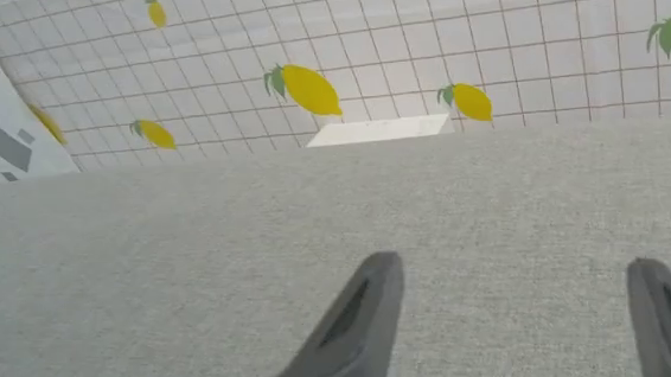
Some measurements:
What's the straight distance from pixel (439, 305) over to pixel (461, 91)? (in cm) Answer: 70.0 cm
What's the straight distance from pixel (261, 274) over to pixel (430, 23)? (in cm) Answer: 64.0 cm
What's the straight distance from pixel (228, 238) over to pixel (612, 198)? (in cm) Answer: 18.3 cm
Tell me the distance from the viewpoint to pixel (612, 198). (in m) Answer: 0.225 m
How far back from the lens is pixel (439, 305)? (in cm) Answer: 20.4 cm
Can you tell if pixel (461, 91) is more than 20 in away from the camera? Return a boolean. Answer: True
